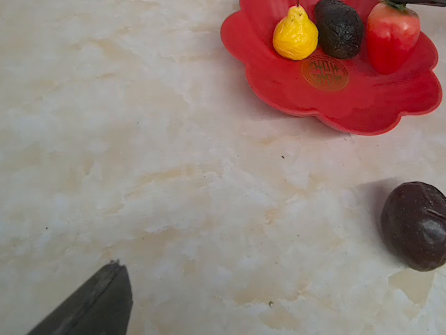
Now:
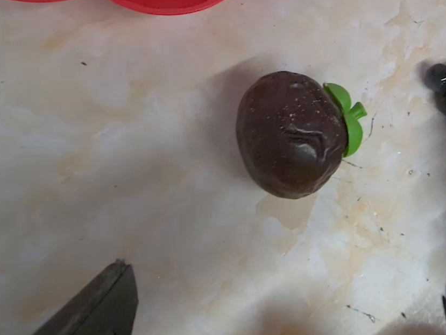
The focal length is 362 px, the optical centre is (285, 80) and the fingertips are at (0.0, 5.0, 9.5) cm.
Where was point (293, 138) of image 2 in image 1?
[431, 216]
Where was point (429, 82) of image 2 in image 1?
out of view
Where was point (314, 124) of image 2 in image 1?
[443, 212]
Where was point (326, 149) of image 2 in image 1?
out of view
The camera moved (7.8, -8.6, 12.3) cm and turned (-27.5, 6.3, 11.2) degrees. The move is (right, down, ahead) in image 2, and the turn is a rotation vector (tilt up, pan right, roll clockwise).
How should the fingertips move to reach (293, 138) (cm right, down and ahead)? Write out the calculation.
Match in image 1: (431, 216)
Lens distortion: small
Without the rotation = (431, 216) rotated by (27.5, -6.3, -11.2) degrees = (386, 11)
Shift in y = 11 - 138 = -127 px
Pixels from centre = 11 - 80 = -69 px
Depth = (focal length * move down - pixels from centre * move ahead) / shift = (362 * (-8.6) - (-69) * 12.3) / (-127) = (-3113.2 - (-848.7)) / (-127) = -2264.5 / (-127) = 17.8 cm
Right of the camera: about 0.4 cm
Down from the camera: about 2.7 cm
Offset = (right, down, depth) - fingertips = (0.4, 2.7, 17.8) - (0.0, 5.0, 9.5) = (0.4, -2.3, 8.3) cm
Would the fingertips close on that exact spot? no
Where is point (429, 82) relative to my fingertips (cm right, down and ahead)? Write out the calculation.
Match in image 1: out of view, so can't triangulate
Depth: about 24.9 cm
Right of the camera = (x - centre x) * depth / focal length = (429 - 285) * 24.9 / 362 = 9.9 cm
Down from the camera = (y - centre y) * depth / focal length = (82 - 80) * 24.9 / 362 = 0.1 cm
Offset = (right, down, depth) - fingertips = (9.9, 0.1, 24.9) - (0.0, 5.0, 9.5) = (9.9, -4.9, 15.4) cm
Would the fingertips close on that exact spot? no
